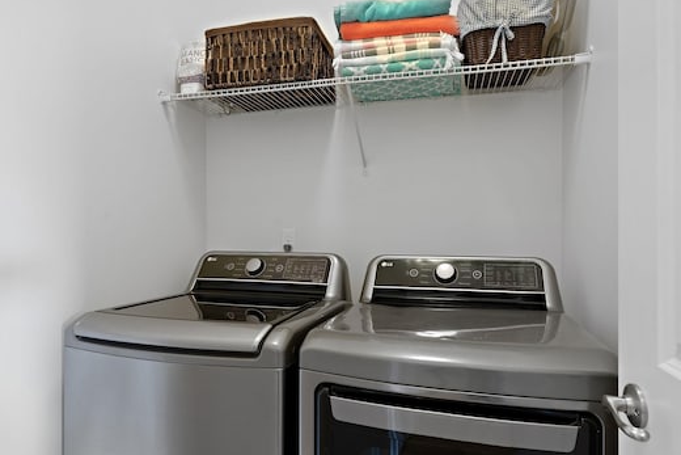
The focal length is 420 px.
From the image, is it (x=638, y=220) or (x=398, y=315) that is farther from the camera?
(x=398, y=315)

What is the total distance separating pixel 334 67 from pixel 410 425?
3.69ft

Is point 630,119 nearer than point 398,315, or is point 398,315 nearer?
point 630,119

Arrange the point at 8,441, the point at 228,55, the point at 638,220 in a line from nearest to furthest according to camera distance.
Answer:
the point at 638,220
the point at 8,441
the point at 228,55

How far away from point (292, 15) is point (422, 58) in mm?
785

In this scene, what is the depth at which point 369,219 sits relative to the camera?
1.73 meters

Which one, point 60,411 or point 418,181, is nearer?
point 60,411

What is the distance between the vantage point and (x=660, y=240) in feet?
1.85

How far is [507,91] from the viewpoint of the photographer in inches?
62.0

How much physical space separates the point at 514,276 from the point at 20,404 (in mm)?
1416

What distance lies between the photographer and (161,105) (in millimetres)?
1629

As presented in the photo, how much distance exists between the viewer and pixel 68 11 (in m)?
1.24

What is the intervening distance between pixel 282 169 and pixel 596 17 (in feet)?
4.06

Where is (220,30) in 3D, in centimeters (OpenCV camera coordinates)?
(-43, -70, 154)

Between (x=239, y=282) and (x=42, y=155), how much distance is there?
714 mm

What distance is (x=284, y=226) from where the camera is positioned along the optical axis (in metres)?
1.84

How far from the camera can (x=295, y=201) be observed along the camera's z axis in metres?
1.83

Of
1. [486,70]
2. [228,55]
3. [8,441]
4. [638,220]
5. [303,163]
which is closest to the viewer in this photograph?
[638,220]

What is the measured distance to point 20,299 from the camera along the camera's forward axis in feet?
3.59

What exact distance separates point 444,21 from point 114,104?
1091 millimetres

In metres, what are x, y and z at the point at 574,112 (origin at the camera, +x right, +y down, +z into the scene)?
(0.75, -0.37, 1.34)

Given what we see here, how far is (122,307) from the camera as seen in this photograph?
1240 millimetres

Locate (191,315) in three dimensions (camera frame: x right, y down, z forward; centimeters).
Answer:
(-40, 24, 115)
